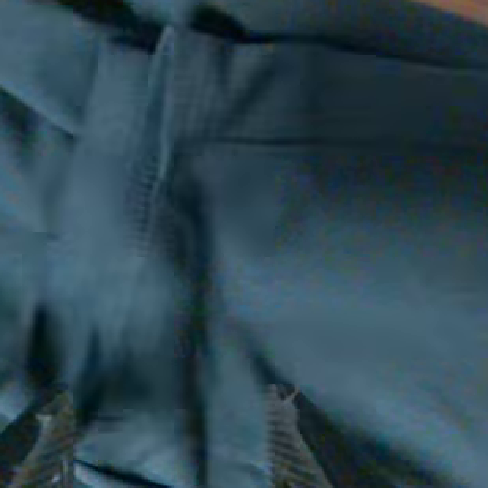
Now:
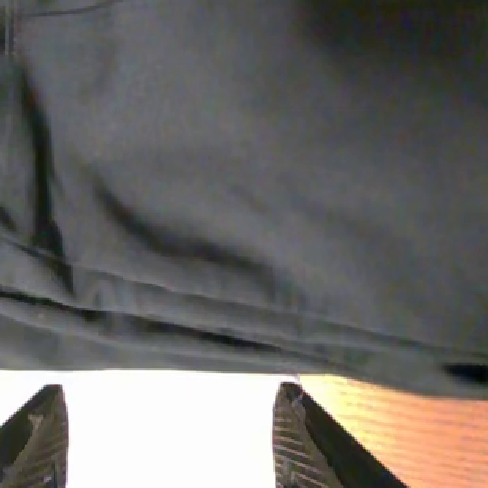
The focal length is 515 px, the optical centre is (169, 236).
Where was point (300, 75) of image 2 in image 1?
out of view
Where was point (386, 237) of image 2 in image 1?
out of view
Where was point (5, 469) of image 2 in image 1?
on the gripper
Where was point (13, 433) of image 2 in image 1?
on the gripper
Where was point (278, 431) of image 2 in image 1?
on the gripper
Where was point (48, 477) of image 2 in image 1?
on the gripper
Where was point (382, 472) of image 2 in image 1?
on the gripper
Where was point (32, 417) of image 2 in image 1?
on the gripper
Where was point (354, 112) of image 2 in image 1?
out of view
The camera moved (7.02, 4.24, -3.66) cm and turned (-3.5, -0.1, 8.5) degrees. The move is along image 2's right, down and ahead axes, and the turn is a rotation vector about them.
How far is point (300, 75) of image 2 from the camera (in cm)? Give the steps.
Match in image 1: out of view, so can't triangulate
Estimated depth ≈ 18.7 cm
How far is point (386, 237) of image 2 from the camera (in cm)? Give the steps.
Match in image 1: out of view, so can't triangulate
Estimated depth ≈ 19.5 cm
